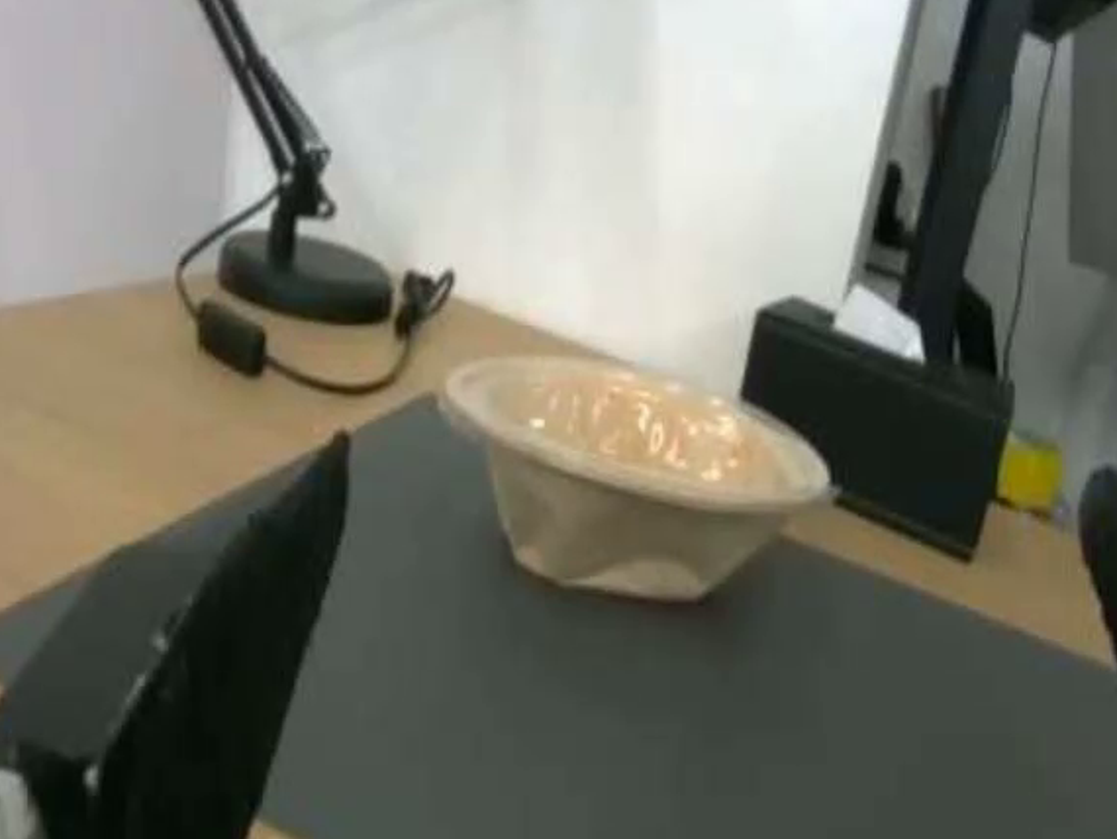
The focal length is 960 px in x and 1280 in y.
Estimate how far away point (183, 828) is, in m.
0.091
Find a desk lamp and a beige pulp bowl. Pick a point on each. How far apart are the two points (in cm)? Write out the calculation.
Desk lamp: at (316, 279), depth ≈ 79.0 cm
Beige pulp bowl: at (641, 485), depth ≈ 45.3 cm
Offset across the image ≈ 29.6 cm
Depth offset = 79.0 - 45.3 = 33.7 cm
Total distance = √(offset across the image² + depth offset²) = √(29.6² + 33.7²) = 44.9 cm
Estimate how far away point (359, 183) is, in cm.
100.5
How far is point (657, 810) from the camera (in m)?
0.389
